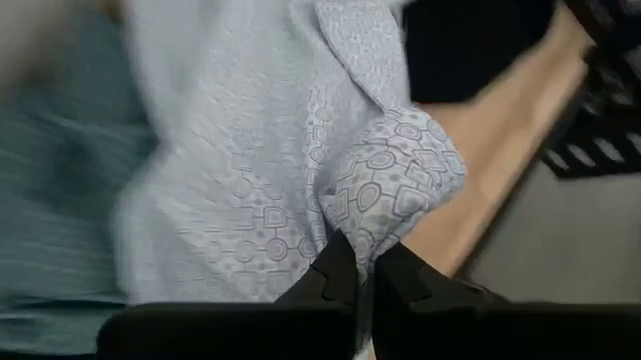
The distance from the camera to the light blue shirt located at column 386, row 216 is 9 centimetres.
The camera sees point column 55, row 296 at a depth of 20 centimetres.
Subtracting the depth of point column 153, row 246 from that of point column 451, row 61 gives 14 centimetres.
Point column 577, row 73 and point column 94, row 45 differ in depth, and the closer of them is point column 94, row 45.
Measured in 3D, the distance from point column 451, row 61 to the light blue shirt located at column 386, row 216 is 33 centimetres.
